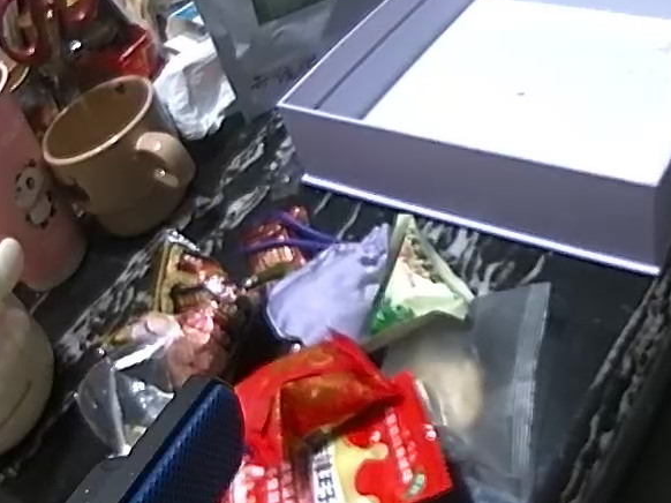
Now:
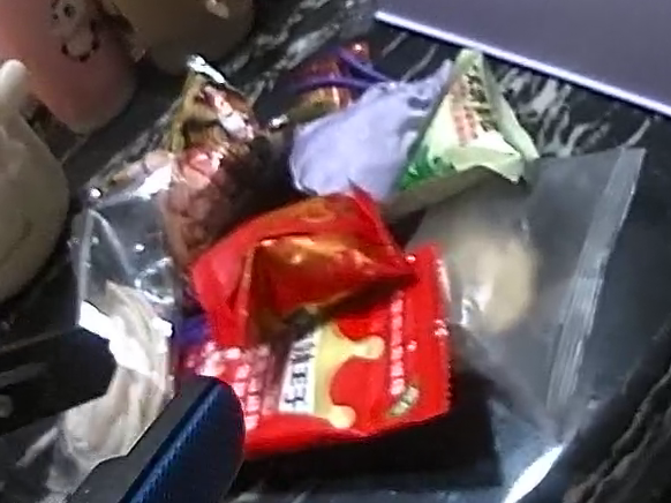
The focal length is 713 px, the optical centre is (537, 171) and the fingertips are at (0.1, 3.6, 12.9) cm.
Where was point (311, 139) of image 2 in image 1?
[285, 295]
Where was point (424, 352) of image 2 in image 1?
[422, 448]
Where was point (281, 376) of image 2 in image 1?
[310, 482]
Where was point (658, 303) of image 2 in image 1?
[572, 392]
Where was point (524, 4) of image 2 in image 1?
[436, 173]
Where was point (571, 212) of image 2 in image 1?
[501, 335]
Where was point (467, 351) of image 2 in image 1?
[449, 443]
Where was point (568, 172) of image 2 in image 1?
[493, 305]
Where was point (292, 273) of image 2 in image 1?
[309, 404]
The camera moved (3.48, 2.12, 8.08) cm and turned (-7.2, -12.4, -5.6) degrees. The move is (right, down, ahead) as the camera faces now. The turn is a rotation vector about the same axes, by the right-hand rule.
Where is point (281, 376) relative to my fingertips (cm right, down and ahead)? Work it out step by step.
In image 1: (310, 482)
Lens distortion: too large to triangulate
Depth by eye ~ 20.0 cm
Right of the camera ~ -7.7 cm
Down from the camera ~ 6.2 cm
Offset = (right, down, depth) - fingertips = (-7.7, 6.2, 20.0) - (0.1, 3.6, 12.9) = (-7.8, 2.6, 7.1) cm
Would closing now pinch that exact spot? no
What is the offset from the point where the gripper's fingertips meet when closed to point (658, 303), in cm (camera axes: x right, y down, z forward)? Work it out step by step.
In image 1: (572, 392)
Lens distortion: small
With the camera's turn undone = (572, 392) rotated by (7.2, 12.4, 5.6) degrees = (709, 312)
Parallax in x = 709 - 658 = 51 px
Pixels from centre = 709 - 537 = 172 px
Depth = (focal length * move right - pixels from centre * move ahead) / parallax = (713 * 3.48 - 172 * 8.08) / 51 = (2481.24 - 1389.76) / 51 = 1091.48 / 51 = 21.4 cm
Right of the camera ~ 3.7 cm
Down from the camera ~ 4.1 cm
Offset = (right, down, depth) - fingertips = (3.7, 4.1, 21.4) - (0.1, 3.6, 12.9) = (3.6, 0.5, 8.5) cm
Would closing now pinch that exact spot? no
